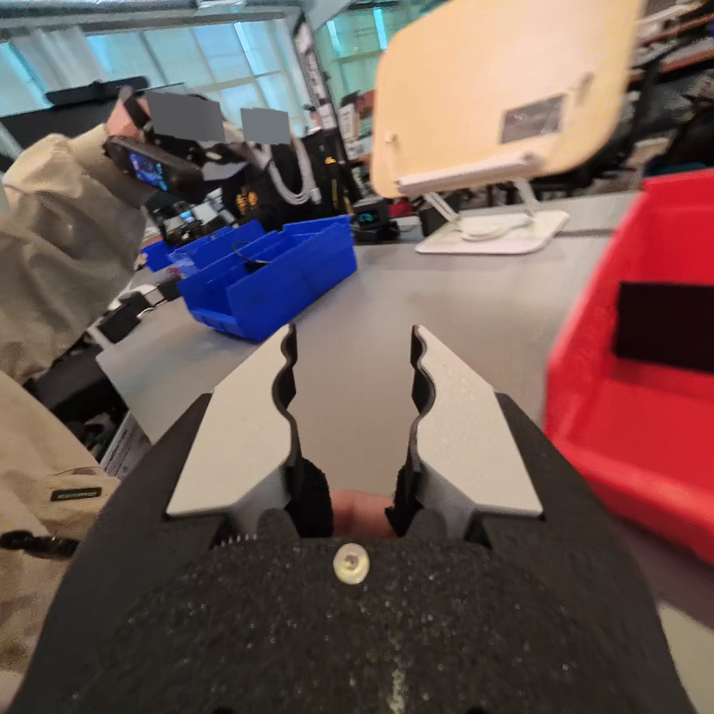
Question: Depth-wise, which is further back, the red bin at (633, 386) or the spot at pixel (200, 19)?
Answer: the spot at pixel (200, 19)

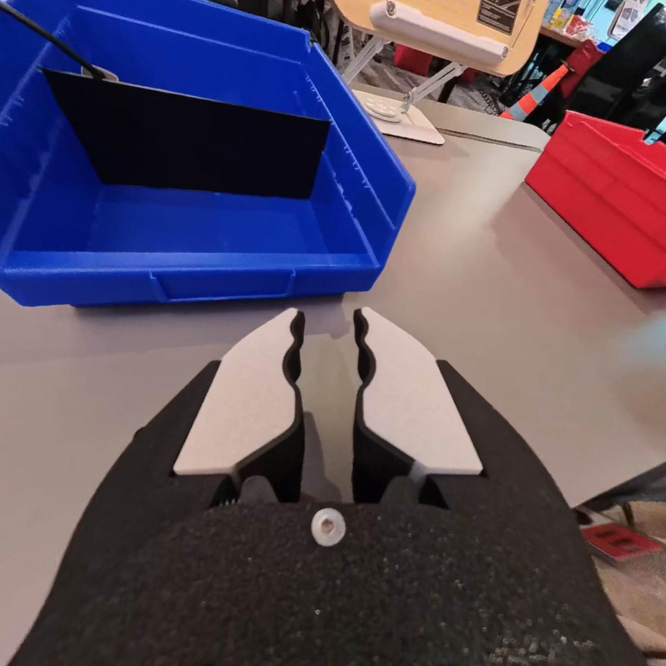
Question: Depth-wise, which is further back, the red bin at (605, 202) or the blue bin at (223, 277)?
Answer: the red bin

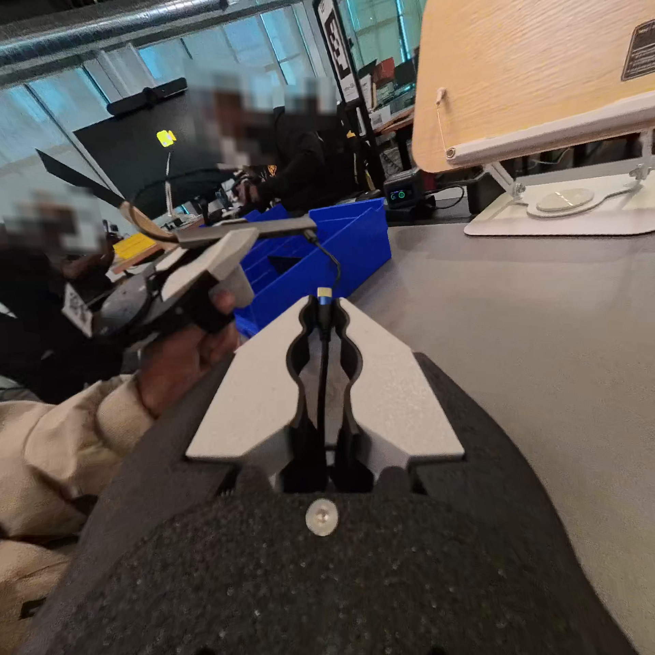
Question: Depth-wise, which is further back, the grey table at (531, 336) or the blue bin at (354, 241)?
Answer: the blue bin

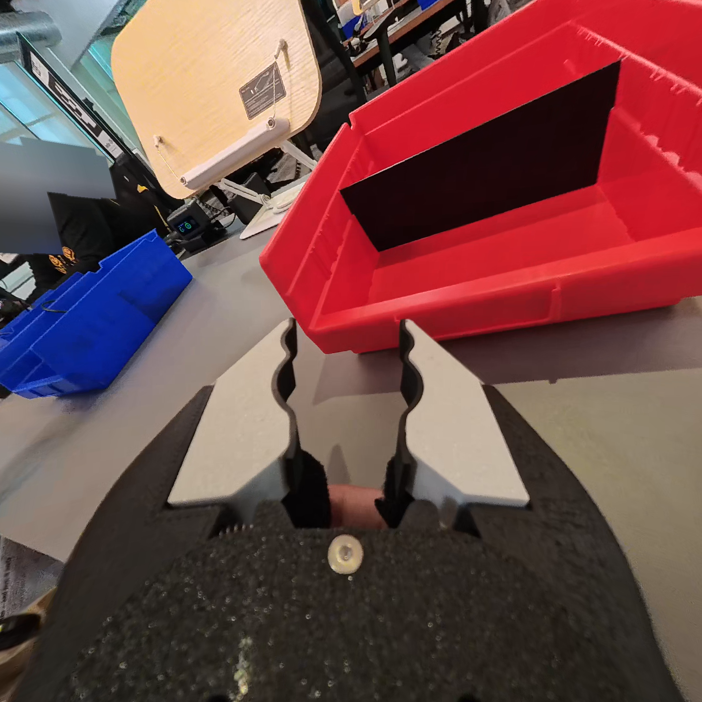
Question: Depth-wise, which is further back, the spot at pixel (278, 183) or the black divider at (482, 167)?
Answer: the spot at pixel (278, 183)

